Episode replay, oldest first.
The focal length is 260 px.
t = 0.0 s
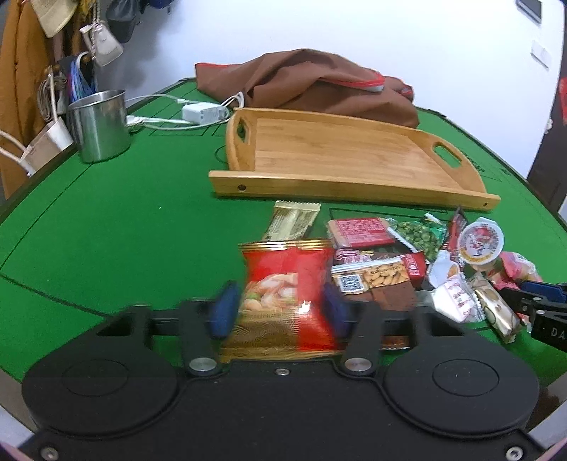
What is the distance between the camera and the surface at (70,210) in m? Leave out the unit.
0.22

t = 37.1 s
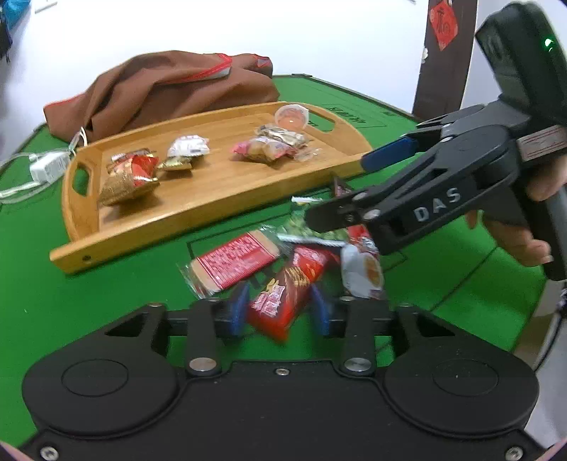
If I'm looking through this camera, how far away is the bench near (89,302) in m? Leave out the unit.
0.16

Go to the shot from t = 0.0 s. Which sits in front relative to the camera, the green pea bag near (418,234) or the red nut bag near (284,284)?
red nut bag

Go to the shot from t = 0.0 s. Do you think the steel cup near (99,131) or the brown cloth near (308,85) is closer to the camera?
steel cup

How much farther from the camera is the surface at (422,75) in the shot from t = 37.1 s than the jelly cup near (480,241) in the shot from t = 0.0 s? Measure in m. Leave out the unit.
1.20

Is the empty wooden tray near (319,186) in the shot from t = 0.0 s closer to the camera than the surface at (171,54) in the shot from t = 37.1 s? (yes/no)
Yes

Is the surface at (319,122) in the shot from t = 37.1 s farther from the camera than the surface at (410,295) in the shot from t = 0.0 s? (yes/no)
Yes

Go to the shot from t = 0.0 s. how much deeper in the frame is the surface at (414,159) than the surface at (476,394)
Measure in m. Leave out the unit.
0.34

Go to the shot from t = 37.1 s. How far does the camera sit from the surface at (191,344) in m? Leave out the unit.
0.07

